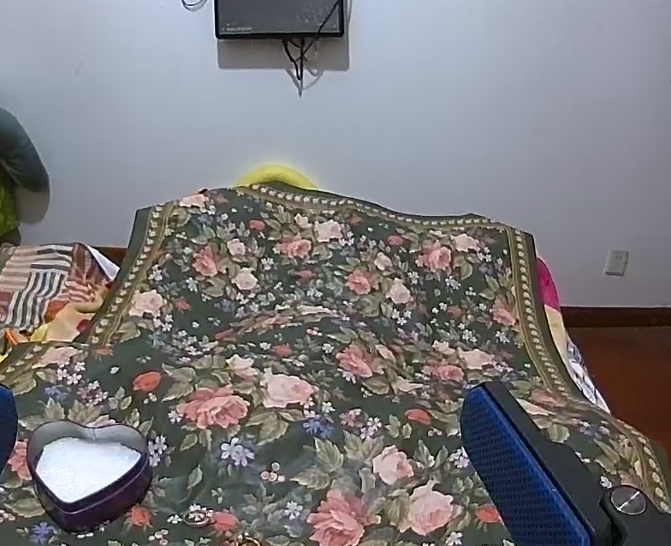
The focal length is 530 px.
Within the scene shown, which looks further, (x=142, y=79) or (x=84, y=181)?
(x=84, y=181)

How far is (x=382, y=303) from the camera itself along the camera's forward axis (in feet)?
2.77

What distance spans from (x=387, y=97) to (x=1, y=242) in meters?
1.50

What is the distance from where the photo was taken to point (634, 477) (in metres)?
0.39

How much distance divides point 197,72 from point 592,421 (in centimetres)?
154.1

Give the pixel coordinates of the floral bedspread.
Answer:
[337, 308]

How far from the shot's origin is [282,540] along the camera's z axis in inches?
14.23

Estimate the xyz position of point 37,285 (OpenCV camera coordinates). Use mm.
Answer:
(-705, 37, 1120)

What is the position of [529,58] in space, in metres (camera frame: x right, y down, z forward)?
(0.647, -0.659, 1.521)

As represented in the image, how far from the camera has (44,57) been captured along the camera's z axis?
157.0 cm

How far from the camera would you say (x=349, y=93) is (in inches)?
63.09

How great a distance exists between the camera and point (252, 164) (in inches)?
67.33

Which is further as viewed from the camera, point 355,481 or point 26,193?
point 26,193

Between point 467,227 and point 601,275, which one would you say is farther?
point 601,275

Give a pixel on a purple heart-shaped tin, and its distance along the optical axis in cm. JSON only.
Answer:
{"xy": [91, 485], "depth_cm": 34.7}

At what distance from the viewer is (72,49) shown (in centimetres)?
155.9

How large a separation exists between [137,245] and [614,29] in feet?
5.27

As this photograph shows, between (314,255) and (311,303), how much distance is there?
0.16 metres

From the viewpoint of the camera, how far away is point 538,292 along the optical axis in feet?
3.07
